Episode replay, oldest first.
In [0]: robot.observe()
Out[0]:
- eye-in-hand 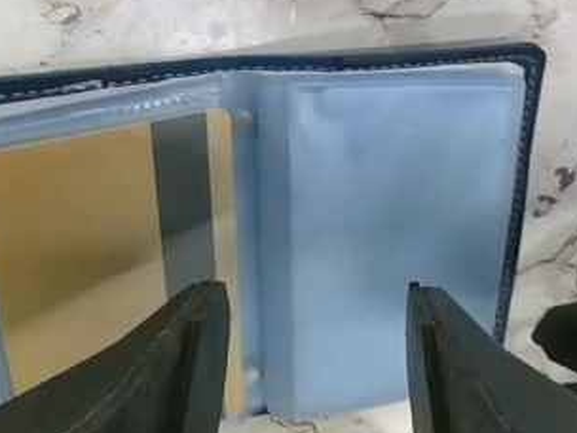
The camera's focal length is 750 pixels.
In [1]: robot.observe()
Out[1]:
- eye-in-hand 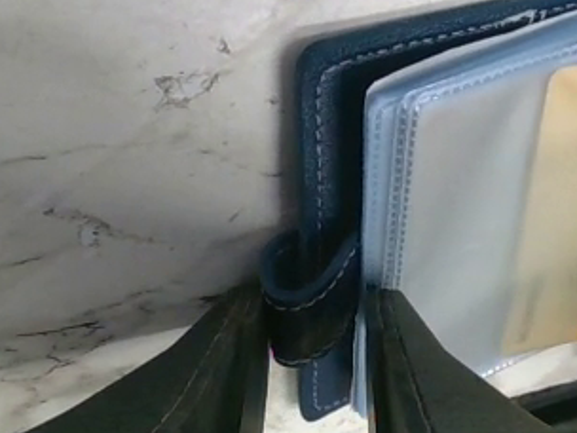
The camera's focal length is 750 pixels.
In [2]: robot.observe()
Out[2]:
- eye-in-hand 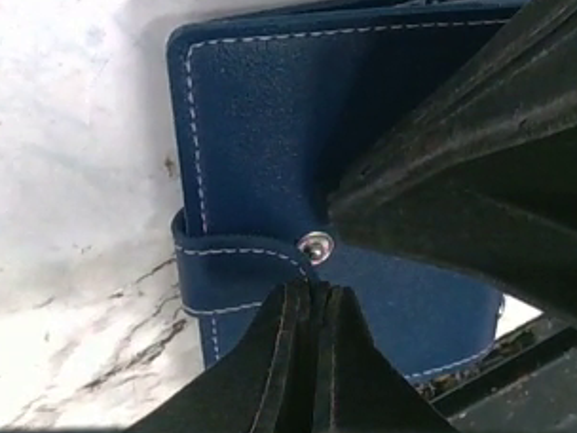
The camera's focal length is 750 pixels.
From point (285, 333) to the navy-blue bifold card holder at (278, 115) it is 4 cm.
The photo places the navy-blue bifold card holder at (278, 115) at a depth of 14 cm.
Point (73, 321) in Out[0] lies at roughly 16 cm from the camera.
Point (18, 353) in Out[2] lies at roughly 17 cm from the camera.
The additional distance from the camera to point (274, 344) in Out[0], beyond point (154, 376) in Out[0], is 9 cm.
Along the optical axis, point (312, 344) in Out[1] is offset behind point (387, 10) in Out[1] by 2 cm.
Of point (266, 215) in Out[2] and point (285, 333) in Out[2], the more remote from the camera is point (266, 215) in Out[2].
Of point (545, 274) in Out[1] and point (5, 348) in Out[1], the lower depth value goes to point (5, 348) in Out[1].
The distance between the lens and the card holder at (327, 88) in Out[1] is 12 cm.
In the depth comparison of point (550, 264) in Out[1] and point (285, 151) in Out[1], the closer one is point (285, 151) in Out[1].
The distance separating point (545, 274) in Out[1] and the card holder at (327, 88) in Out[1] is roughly 8 cm.
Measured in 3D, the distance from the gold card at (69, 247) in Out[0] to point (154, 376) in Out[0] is 6 cm.
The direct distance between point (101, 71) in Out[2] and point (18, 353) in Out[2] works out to 7 cm.
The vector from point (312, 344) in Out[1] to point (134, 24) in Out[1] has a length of 7 cm.
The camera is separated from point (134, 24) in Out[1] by 11 cm.
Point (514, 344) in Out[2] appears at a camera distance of 24 cm.
